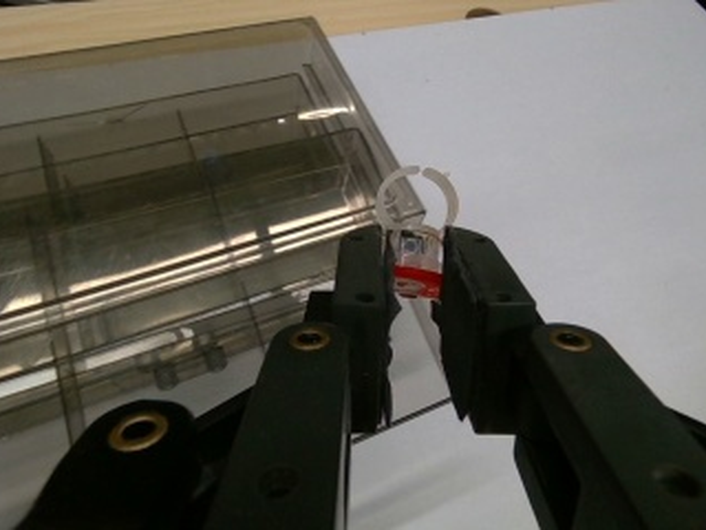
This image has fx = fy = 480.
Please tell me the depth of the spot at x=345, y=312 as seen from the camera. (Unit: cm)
Somewhere near 8.1 cm.

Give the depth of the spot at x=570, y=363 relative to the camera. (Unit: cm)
That's 6.8 cm.

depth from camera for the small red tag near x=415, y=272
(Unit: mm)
About 99 mm from the camera.

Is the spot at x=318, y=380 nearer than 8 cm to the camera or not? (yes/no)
yes

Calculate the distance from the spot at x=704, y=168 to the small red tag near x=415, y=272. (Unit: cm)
42.0 cm or so.

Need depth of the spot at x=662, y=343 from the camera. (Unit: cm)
Estimated at 31.3 cm.

